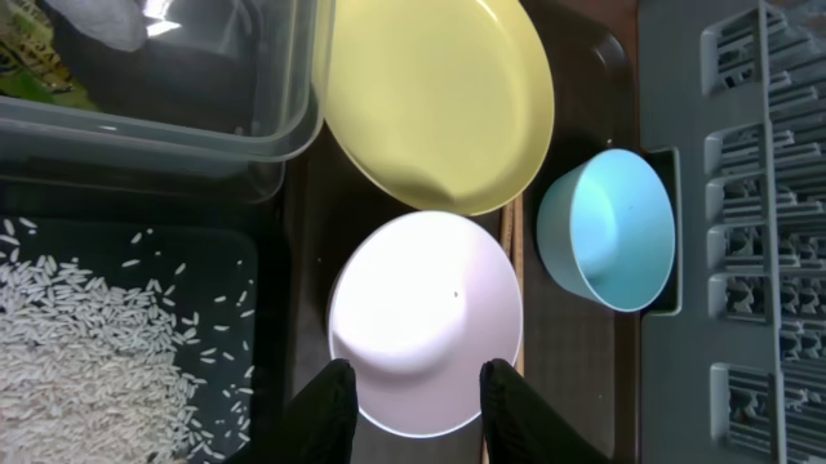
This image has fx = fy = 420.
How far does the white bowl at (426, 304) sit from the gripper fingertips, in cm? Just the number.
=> 18.0
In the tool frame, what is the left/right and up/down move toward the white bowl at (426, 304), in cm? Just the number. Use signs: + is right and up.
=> +0.7, -9.1
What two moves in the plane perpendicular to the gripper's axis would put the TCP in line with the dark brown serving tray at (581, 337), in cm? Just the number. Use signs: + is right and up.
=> +13.5, -15.4
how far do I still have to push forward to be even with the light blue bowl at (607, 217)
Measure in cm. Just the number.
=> 25.5
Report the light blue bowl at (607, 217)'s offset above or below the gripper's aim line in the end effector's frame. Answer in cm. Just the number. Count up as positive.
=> -7.3
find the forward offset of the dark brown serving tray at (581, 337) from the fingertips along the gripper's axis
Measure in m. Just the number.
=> 0.198
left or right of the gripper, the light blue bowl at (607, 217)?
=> right
